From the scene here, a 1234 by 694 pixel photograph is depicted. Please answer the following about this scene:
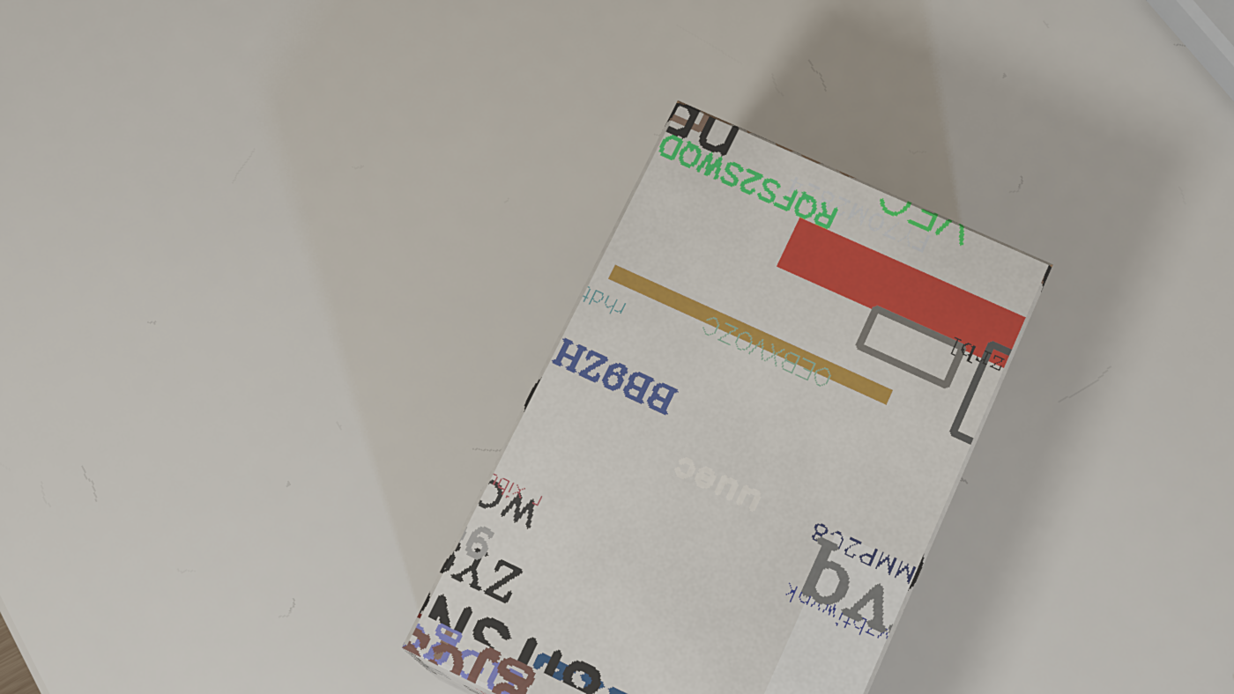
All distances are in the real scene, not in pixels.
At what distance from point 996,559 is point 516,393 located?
0.361ft

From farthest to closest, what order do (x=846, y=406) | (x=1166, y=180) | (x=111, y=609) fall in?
1. (x=1166, y=180)
2. (x=111, y=609)
3. (x=846, y=406)

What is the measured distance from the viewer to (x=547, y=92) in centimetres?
40.8

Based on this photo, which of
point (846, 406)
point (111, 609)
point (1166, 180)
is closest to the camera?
point (846, 406)

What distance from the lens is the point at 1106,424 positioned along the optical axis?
386mm

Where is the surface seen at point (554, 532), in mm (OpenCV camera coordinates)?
(-11, 33, 312)

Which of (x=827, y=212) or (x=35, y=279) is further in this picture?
(x=35, y=279)

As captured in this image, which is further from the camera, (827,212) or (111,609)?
(111,609)

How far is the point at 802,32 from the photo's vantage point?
41.2cm

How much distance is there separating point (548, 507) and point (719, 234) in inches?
2.36

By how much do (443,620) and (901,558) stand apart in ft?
0.266

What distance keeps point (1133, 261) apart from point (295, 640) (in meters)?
0.202

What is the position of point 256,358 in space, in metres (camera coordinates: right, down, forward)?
(-0.080, 0.002, 0.391)

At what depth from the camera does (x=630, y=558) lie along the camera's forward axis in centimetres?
31.1

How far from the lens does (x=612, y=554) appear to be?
31.1cm

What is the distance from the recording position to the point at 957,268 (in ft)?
1.067

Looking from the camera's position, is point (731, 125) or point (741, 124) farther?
point (741, 124)

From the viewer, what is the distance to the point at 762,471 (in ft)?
1.034

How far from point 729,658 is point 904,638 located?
0.261 ft

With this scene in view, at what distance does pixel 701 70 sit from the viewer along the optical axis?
40.9 centimetres

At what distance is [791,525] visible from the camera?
31.3 cm

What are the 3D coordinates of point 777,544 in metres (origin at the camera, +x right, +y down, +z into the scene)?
(0.028, 0.035, 0.312)

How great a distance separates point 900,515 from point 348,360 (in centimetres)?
13.7
